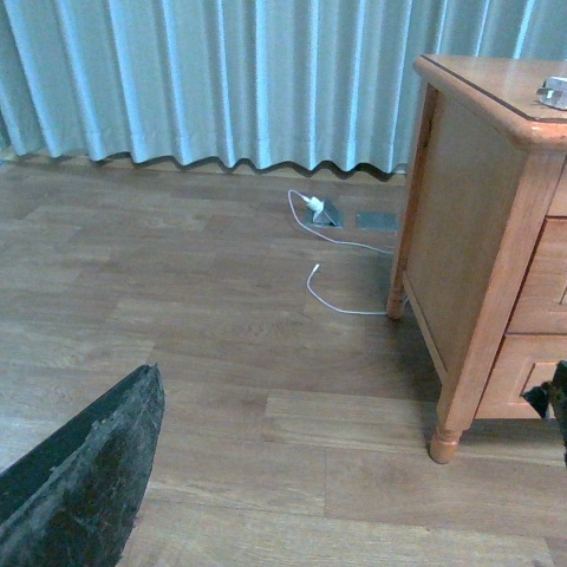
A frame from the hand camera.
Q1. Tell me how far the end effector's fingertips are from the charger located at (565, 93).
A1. 0.449 metres.

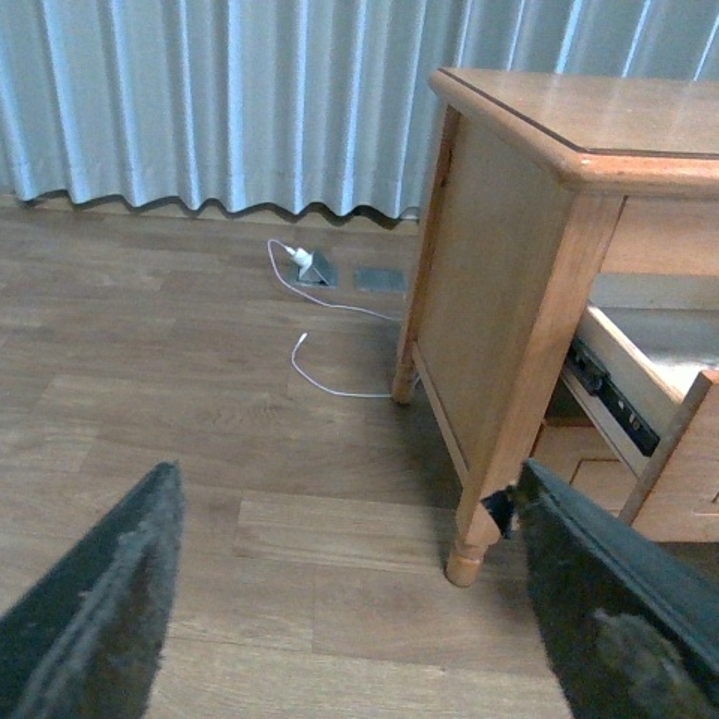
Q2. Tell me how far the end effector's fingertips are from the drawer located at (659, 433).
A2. 0.392 metres.

